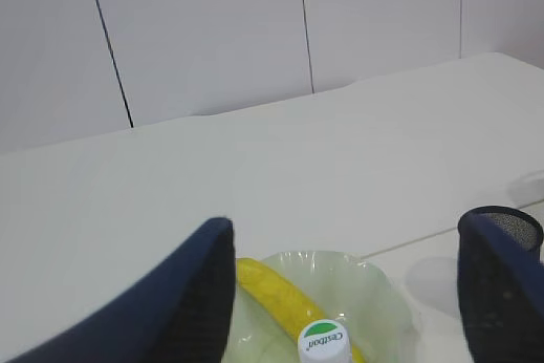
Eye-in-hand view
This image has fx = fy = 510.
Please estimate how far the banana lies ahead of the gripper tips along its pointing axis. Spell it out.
Thirty-three centimetres
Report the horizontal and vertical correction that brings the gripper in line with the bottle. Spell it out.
One centimetre to the left and seventeen centimetres down
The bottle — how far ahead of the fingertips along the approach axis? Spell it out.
Fourteen centimetres
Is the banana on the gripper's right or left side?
Left
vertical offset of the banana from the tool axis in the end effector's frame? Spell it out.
Twenty-nine centimetres down
